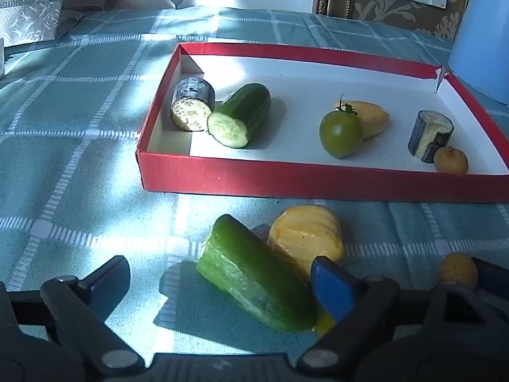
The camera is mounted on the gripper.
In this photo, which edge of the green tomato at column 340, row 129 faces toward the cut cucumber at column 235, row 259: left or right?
Left.
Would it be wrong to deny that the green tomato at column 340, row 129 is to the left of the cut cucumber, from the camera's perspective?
No.
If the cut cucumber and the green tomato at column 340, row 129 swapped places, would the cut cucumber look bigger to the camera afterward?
No.
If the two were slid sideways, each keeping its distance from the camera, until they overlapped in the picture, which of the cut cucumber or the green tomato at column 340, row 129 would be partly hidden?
The green tomato.
